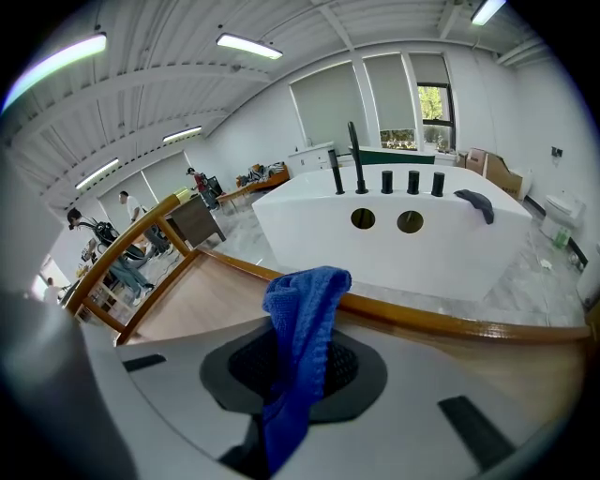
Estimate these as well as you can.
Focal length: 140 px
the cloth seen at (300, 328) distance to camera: 7.2 cm
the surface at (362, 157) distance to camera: 163.0 cm
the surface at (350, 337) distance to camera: 6.7 cm
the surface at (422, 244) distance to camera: 50.6 cm
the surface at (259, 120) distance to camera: 298.0 cm
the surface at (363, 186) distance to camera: 54.0 cm
